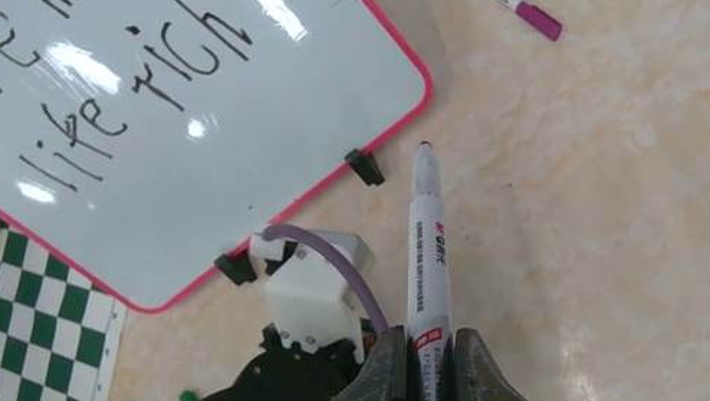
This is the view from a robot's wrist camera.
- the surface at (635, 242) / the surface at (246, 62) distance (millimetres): 311
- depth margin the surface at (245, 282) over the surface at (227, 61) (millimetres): 99
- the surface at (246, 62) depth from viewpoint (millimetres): 483
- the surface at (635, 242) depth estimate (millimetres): 413
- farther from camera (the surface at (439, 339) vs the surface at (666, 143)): surface at (666, 143)
